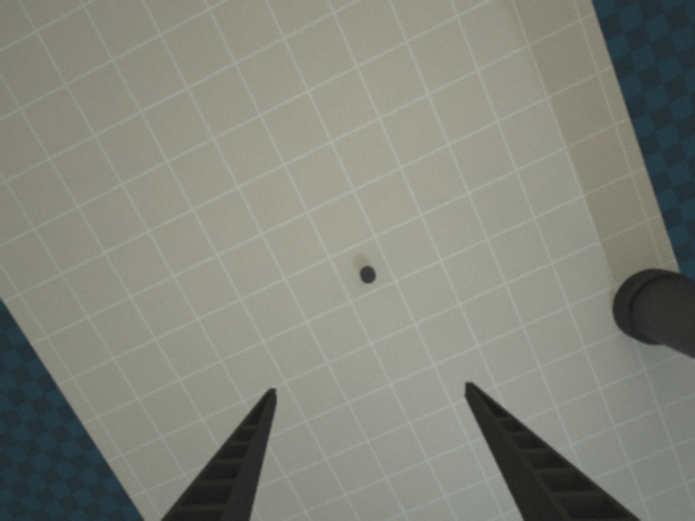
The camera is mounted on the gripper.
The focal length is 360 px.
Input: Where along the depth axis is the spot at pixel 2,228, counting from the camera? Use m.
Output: 0.414
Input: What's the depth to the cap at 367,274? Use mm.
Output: 409
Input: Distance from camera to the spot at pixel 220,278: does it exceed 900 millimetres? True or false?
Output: false
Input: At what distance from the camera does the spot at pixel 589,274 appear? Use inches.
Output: 16.8
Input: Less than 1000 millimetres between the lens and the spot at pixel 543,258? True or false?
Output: true
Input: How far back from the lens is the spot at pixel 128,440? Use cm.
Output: 45.8
